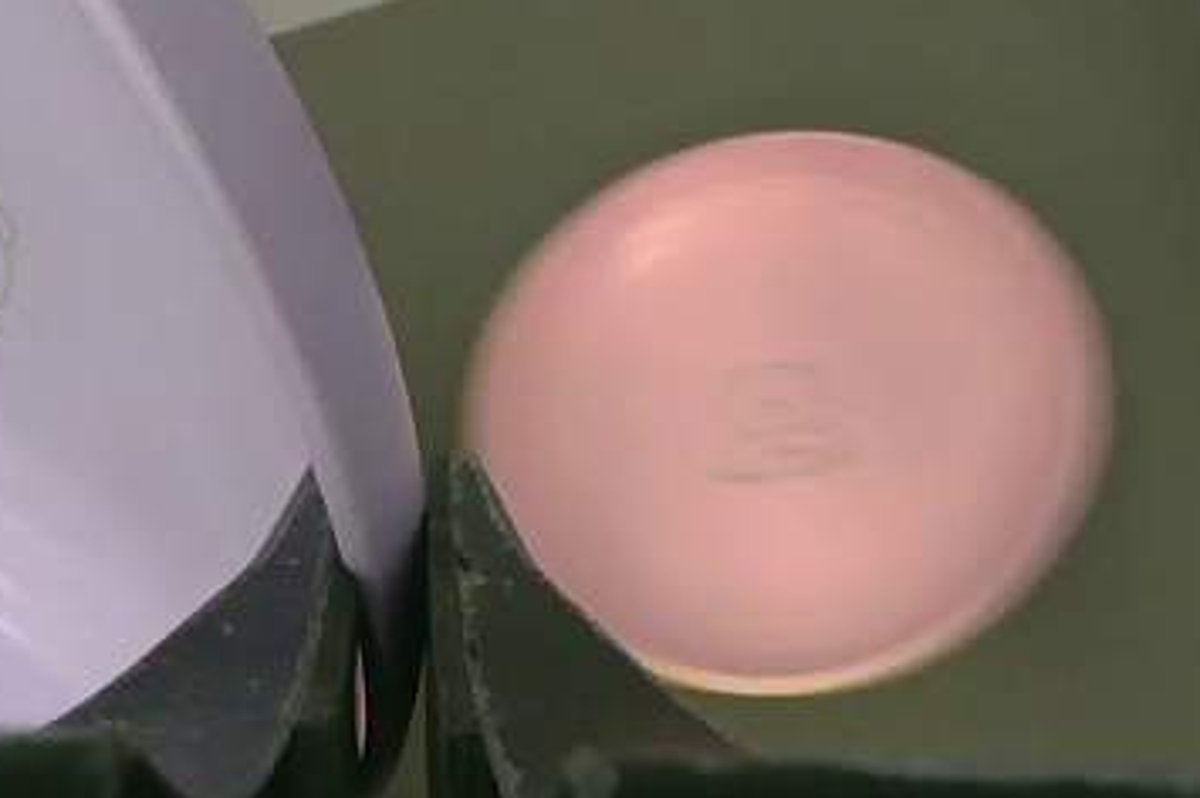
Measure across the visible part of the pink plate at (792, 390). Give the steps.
Real size ≈ 20.4 cm
Opposite edges: (595, 201), (1004, 610)
Size in the image = √((1004 − 595)² + (610 − 201)²) = 578 px
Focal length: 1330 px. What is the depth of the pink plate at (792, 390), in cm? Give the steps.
Depth = focal length × real size ÷ size in the image = 1330 × 20.4 ÷ 578 = 46.9 cm
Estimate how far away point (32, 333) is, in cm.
17.7
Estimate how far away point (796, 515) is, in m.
0.44
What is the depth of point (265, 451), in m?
0.15
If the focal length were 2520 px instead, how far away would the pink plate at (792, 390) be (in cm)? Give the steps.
Depth = focal length × real size ÷ size in the image = 2520 × 20.4 ÷ 578 = 88.9 cm
